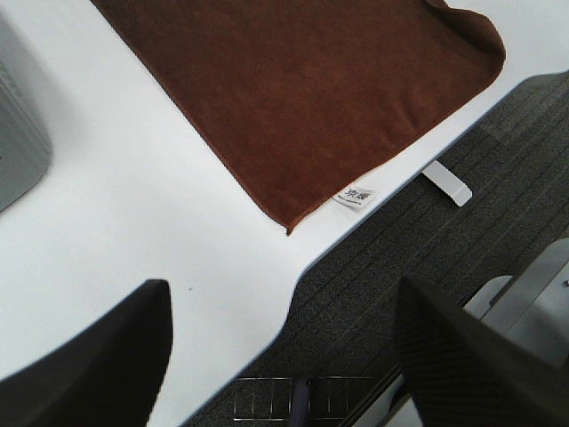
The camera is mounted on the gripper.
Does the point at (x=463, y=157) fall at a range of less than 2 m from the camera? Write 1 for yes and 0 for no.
1
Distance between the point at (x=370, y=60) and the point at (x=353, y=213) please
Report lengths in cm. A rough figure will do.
18 cm.
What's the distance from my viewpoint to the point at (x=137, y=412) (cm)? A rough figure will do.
10 cm.
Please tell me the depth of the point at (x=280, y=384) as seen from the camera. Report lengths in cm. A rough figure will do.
99 cm.
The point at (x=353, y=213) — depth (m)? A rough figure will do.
0.38 m.
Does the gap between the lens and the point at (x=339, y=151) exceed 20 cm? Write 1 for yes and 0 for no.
1
